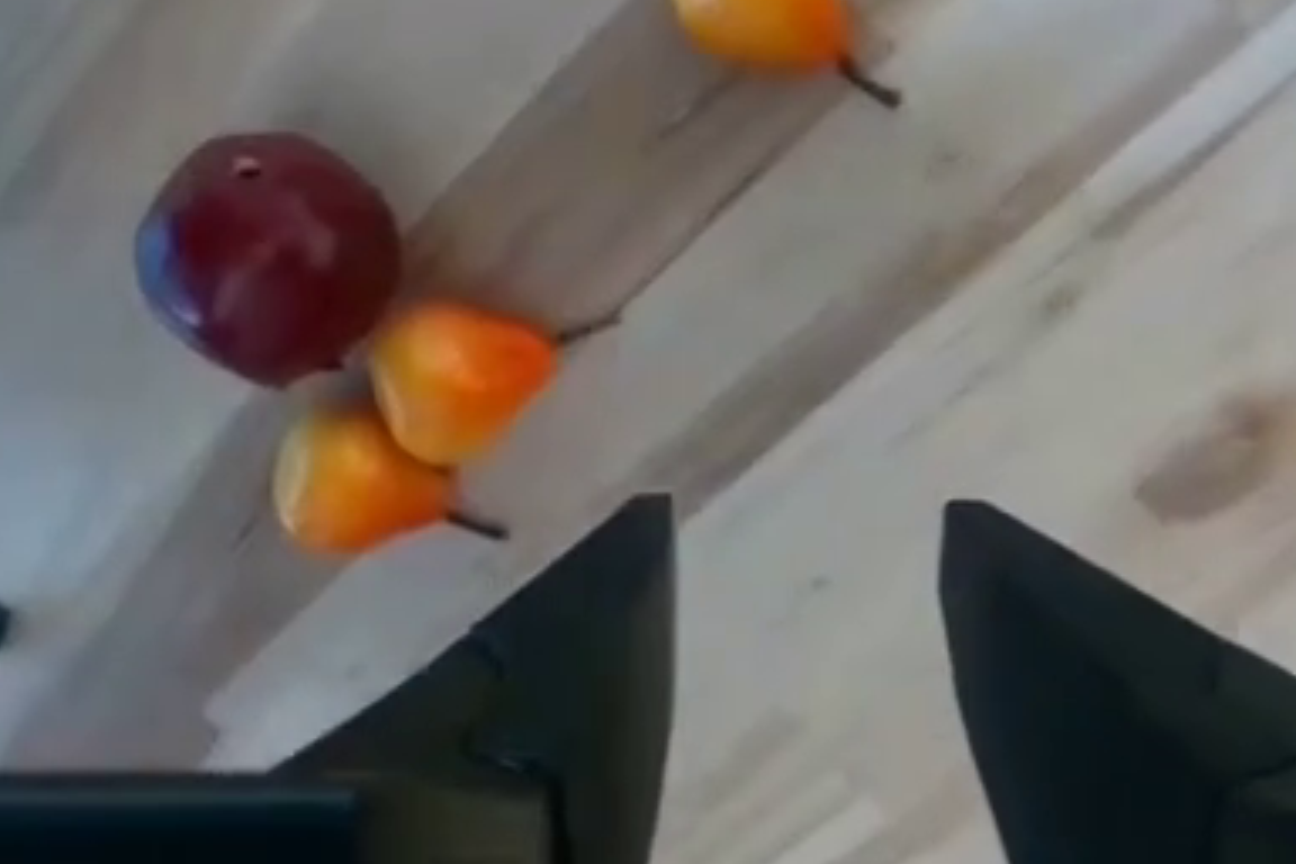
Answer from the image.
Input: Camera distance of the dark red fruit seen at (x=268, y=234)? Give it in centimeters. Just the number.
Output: 19.8
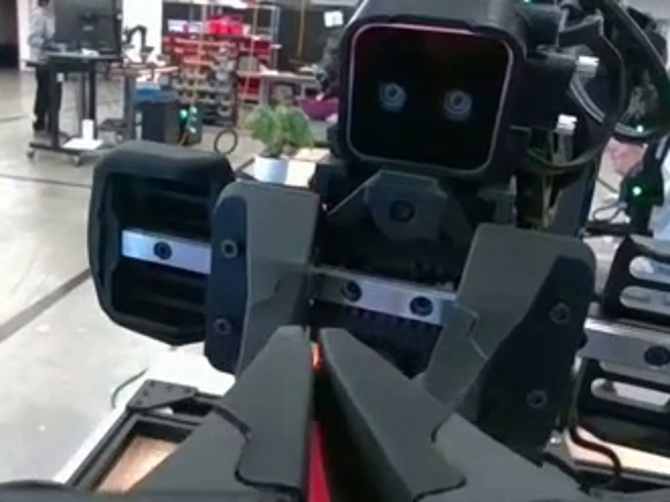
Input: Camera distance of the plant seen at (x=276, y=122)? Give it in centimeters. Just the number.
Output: 185.2
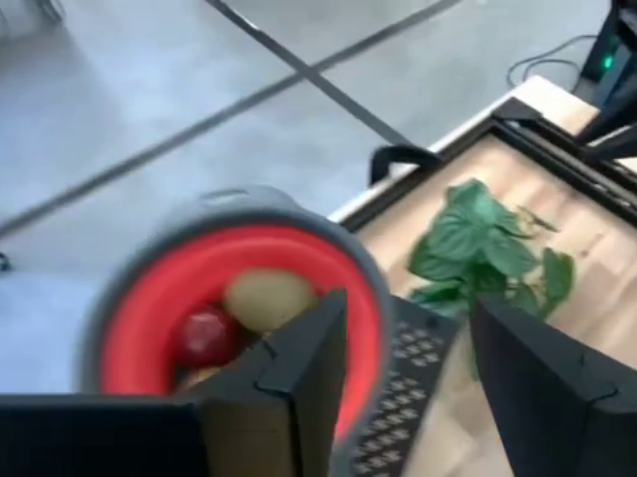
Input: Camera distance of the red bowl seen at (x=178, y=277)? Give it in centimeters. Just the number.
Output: 32.2
